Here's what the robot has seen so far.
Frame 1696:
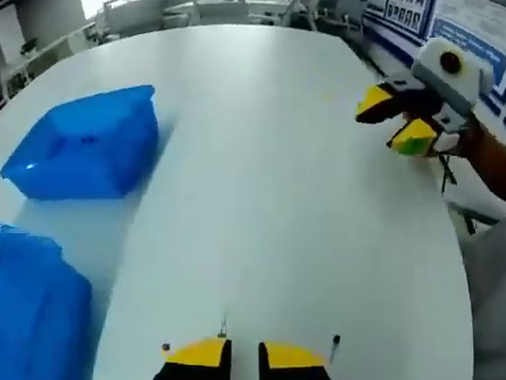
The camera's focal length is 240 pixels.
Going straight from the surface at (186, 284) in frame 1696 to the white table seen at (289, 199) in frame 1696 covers 102 mm.
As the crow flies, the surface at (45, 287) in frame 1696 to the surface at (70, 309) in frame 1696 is 30 mm.
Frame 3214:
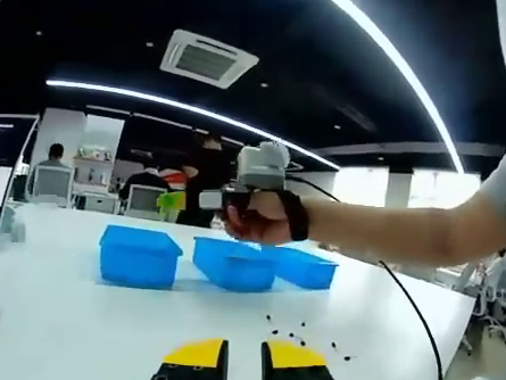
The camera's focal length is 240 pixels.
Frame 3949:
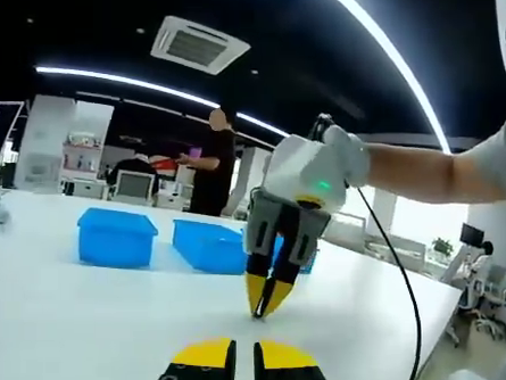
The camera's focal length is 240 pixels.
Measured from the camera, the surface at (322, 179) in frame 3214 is 5365 mm away.
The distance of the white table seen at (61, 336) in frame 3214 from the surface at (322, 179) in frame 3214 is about 5541 mm.
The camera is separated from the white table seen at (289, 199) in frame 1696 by 191 mm.
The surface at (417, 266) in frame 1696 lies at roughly 156 mm from the camera.
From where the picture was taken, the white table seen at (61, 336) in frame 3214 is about 119 mm away.
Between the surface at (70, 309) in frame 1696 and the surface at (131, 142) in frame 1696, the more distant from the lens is the surface at (131, 142) in frame 1696.
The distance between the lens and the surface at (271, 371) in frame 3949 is 73 mm.
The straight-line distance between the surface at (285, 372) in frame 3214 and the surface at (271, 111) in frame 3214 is 3960 mm.
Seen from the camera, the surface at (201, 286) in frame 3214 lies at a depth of 341 mm.
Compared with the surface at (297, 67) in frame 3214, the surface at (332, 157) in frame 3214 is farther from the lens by 2466 mm.
